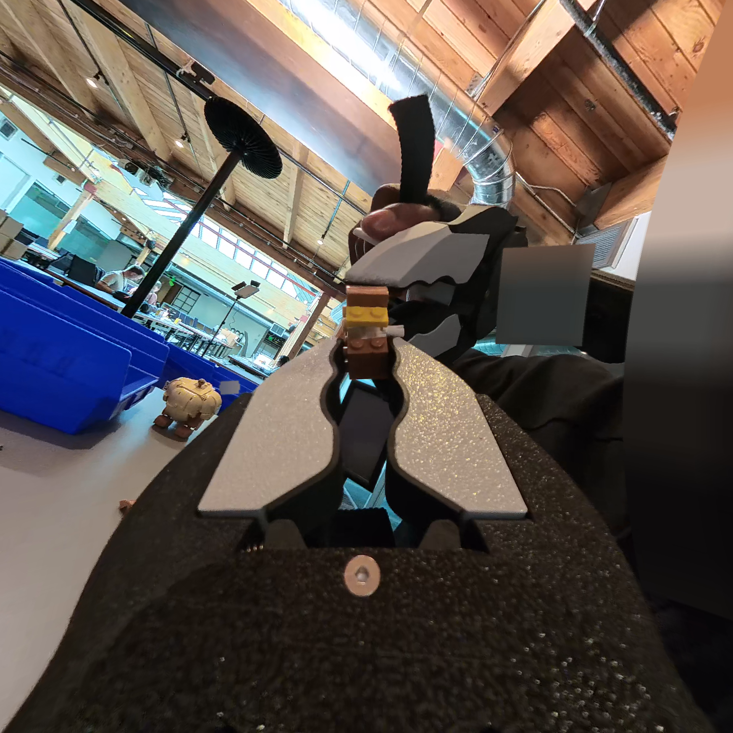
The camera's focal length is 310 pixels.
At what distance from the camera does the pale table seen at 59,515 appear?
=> about 212 mm
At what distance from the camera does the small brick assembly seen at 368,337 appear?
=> about 120 mm
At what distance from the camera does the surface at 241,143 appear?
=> about 1526 mm
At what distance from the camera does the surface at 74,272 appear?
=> about 3783 mm
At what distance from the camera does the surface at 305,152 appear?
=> about 3635 mm
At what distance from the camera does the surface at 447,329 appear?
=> about 185 mm
